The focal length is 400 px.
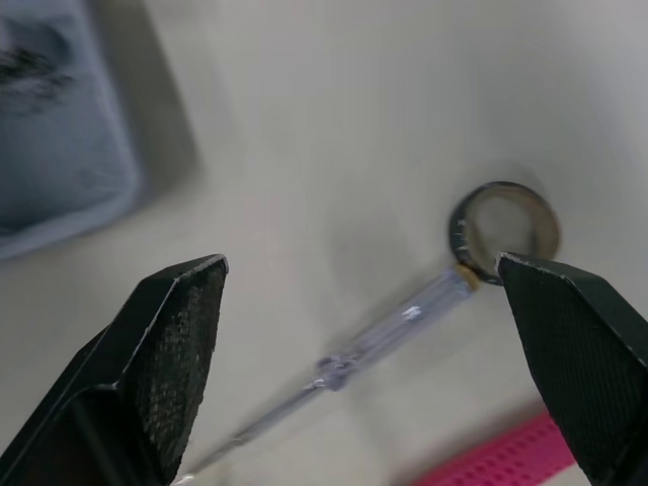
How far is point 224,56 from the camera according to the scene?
14.8cm

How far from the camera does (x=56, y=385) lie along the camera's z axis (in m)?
0.06

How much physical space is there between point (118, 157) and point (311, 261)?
0.254 feet

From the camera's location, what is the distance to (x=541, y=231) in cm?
15.6

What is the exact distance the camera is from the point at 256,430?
14.2cm

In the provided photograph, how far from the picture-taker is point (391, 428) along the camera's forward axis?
149mm

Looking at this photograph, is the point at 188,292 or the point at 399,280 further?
the point at 399,280

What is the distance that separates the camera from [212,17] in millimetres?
148

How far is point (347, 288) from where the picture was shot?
15.0 centimetres

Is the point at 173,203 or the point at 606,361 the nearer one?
the point at 606,361

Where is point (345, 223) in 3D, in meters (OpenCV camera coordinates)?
(0.008, -0.008, 0.152)

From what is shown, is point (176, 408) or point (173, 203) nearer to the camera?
point (176, 408)

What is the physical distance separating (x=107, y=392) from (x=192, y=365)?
0.89 inches

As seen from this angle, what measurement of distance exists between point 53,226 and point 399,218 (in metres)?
0.12

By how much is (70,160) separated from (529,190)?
0.559ft

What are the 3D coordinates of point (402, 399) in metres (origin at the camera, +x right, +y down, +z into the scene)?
(0.030, 0.059, 0.149)

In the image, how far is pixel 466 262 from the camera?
0.502 ft

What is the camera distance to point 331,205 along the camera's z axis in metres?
0.15

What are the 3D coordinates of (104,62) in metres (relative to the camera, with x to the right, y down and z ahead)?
(-0.079, -0.066, 0.142)

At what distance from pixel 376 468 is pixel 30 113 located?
17.7 centimetres

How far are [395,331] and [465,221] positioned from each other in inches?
1.98
